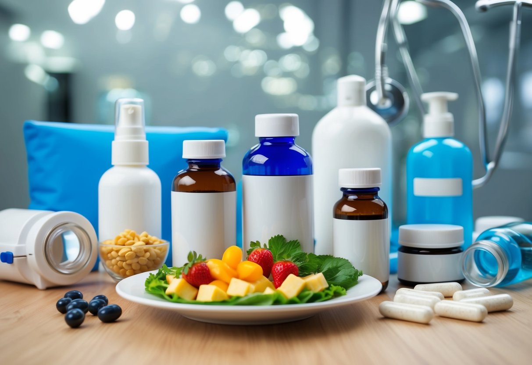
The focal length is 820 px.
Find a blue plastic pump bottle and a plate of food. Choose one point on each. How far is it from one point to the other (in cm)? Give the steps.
Blue plastic pump bottle: pixel (440, 172), depth ~ 85.2 cm
Plate of food: pixel (252, 284), depth ~ 65.2 cm
Offset in the image plane ~ 21.4 cm
Depth offset = 85.2 - 65.2 = 20.0 cm
Distance = sqrt(offset in the image plane**2 + depth offset**2) = sqrt(21.4**2 + 20.0**2) = 29.3 cm
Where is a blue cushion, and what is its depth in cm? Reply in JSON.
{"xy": [89, 159], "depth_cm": 89.6}
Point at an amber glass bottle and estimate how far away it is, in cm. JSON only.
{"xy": [202, 204], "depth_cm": 74.3}
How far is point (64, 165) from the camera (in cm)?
89.1
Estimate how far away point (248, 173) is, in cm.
75.2
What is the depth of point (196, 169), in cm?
75.8
